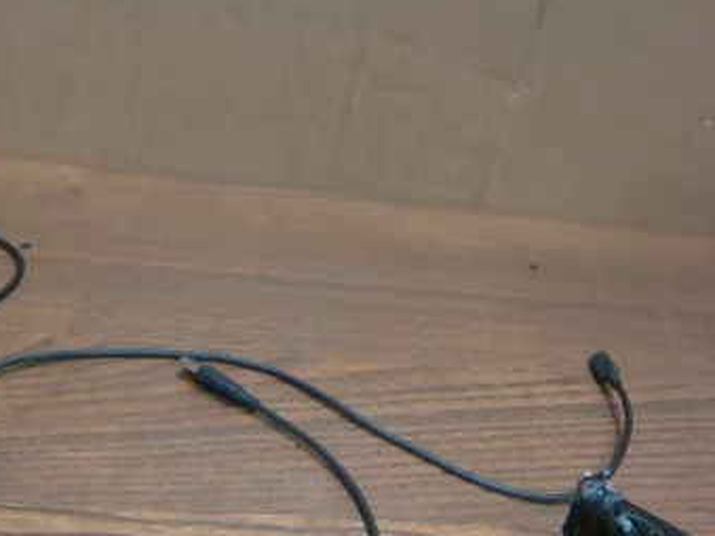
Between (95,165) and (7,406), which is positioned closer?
(7,406)

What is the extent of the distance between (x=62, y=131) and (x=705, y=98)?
1.909 ft

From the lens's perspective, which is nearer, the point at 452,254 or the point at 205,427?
the point at 205,427

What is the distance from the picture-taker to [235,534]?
0.289 meters

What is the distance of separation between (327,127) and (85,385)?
0.349 m

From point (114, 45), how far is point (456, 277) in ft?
1.092

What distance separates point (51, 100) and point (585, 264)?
47.7 centimetres

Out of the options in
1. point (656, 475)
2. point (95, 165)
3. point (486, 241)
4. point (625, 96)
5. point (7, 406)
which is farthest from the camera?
point (625, 96)

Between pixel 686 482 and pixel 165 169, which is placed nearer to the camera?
pixel 686 482

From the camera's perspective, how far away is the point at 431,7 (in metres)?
0.587

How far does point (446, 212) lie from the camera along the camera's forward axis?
2.165 ft

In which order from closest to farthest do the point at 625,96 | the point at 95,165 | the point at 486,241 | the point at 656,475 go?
1. the point at 656,475
2. the point at 95,165
3. the point at 486,241
4. the point at 625,96

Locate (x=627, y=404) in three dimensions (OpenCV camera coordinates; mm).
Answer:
(159, 82, 441)

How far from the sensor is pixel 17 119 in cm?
54.6

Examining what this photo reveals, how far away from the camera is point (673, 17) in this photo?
25.19 inches

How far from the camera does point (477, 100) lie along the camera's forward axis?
63.6cm

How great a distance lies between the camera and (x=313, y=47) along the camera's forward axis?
22.79 inches

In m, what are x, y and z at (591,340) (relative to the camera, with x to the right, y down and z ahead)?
(0.161, 0.051, 0.513)

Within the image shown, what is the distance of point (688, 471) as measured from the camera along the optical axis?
40.9 centimetres

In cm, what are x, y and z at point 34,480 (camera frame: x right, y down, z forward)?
(-14.2, 9.4, 28.3)

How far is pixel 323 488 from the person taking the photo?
325 mm

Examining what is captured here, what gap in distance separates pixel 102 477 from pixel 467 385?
0.739 feet

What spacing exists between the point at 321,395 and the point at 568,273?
29.9 centimetres
